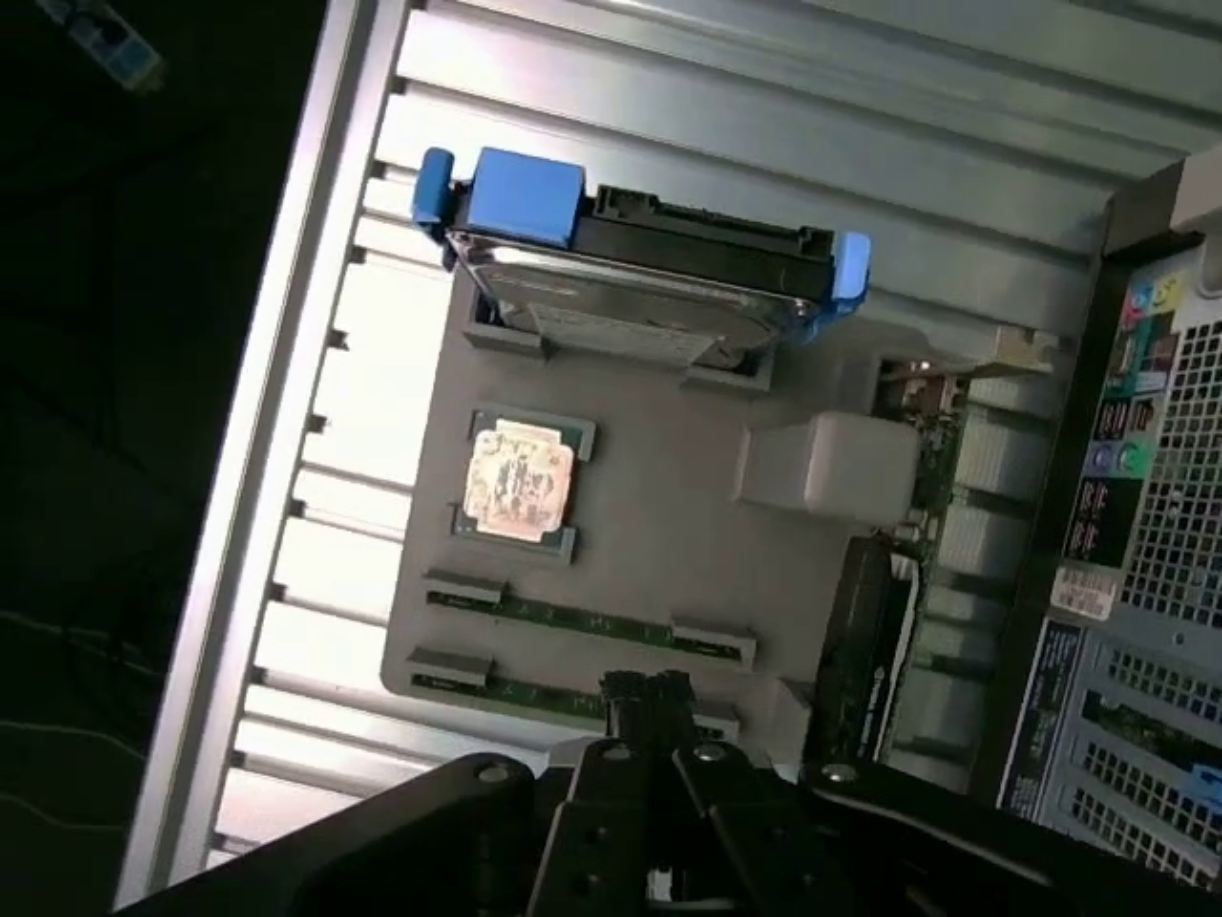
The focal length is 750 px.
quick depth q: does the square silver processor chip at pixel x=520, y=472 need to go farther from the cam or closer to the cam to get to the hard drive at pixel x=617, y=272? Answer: closer
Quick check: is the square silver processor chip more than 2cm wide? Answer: yep
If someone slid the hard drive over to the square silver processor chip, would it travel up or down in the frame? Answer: down
